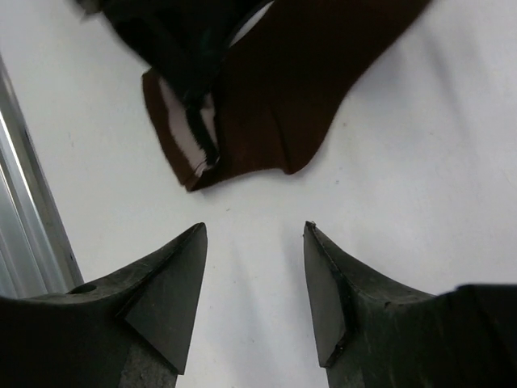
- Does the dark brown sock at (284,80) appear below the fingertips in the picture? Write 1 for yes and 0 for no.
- 0
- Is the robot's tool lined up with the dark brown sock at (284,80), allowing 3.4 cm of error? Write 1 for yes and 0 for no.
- 1
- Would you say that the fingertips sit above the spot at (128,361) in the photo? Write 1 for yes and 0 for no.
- 1
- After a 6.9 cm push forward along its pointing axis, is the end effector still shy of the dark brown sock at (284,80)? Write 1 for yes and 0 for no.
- 1
